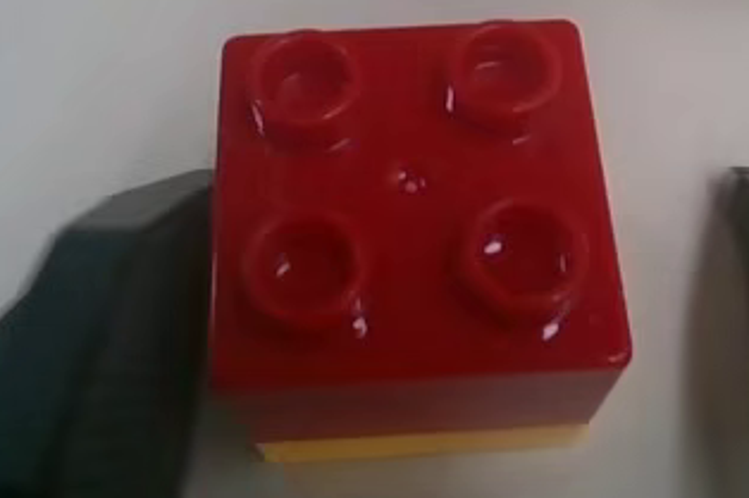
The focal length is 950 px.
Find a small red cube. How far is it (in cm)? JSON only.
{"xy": [411, 215], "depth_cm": 7.8}
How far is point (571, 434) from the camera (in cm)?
9.1
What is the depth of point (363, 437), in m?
0.088
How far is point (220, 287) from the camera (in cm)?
7.5
